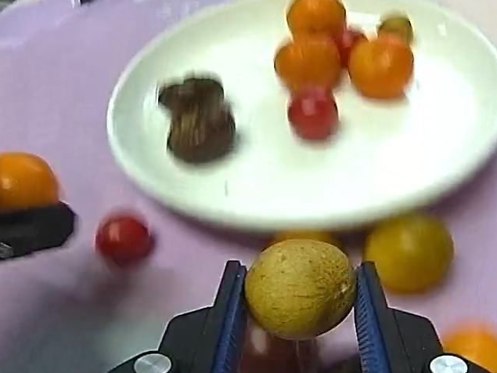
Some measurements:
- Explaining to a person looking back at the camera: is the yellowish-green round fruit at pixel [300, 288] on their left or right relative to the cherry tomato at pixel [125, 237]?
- Left
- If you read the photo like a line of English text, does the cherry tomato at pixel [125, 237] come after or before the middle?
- Before
